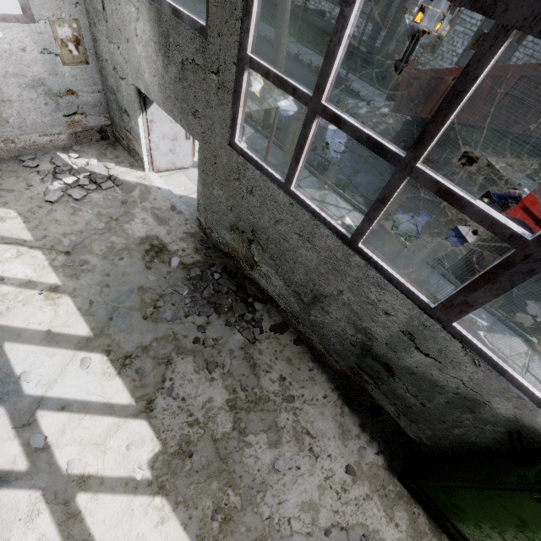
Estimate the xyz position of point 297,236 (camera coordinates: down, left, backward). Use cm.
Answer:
(-54, -42, -430)

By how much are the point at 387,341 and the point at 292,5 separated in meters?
28.0

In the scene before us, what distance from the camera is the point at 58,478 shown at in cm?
357

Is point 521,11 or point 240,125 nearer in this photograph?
point 521,11

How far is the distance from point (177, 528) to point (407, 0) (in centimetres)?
2234

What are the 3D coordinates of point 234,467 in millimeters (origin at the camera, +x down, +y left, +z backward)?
(2960, 541, -4074)

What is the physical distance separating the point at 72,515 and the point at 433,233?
35.4ft

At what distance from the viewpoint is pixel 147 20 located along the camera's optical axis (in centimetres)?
453

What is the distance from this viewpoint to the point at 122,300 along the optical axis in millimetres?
5199

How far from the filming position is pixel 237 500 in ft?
12.7

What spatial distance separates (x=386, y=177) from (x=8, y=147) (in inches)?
463

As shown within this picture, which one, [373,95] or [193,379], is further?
[373,95]

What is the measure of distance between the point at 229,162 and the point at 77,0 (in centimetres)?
517

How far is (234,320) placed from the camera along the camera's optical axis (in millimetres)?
5477

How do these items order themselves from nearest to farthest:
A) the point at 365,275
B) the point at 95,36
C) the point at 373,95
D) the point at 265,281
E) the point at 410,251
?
the point at 365,275
the point at 265,281
the point at 95,36
the point at 410,251
the point at 373,95

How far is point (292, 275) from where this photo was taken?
4852 millimetres

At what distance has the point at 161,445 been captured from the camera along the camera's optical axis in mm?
4023

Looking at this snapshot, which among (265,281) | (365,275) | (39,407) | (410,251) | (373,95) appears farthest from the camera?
(373,95)

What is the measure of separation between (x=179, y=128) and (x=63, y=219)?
356 centimetres

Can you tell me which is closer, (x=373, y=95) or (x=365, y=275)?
(x=365, y=275)

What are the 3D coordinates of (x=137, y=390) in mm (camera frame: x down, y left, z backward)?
(1935, 2153, -4375)

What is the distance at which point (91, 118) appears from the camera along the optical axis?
7336mm

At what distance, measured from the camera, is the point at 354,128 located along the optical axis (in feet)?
9.64
